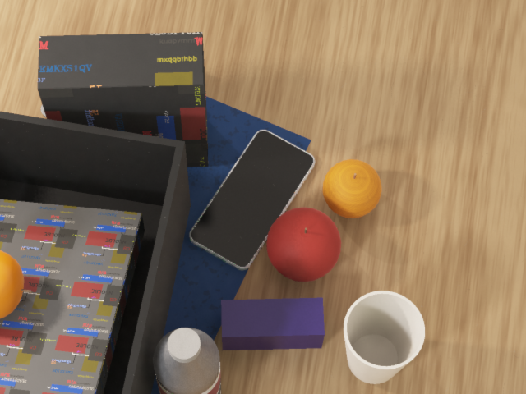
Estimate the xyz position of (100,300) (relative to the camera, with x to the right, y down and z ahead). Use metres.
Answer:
(-0.161, 0.103, 1.251)

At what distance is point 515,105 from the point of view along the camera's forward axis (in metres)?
1.474

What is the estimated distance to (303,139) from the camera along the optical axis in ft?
4.762

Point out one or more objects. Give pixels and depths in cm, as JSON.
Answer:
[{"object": "box", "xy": [129, 84], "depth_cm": 124.7}, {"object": "phone", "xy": [251, 199], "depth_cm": 141.2}]

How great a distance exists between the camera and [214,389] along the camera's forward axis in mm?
1247

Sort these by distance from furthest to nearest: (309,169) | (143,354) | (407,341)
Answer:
(309,169)
(407,341)
(143,354)

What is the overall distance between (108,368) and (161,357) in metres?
0.065

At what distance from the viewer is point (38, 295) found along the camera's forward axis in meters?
1.257

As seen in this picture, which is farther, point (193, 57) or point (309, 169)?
point (309, 169)

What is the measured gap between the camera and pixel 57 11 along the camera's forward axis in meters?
1.511

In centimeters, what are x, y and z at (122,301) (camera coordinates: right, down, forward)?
(-14.1, 10.5, 126.4)

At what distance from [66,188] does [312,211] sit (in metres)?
0.282

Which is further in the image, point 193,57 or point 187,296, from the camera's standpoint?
point 187,296

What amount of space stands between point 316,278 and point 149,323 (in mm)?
213

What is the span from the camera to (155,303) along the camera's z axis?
1241 millimetres

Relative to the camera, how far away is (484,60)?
1.496 metres

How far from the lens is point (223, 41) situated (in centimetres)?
149.9

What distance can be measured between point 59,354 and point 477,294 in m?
0.466
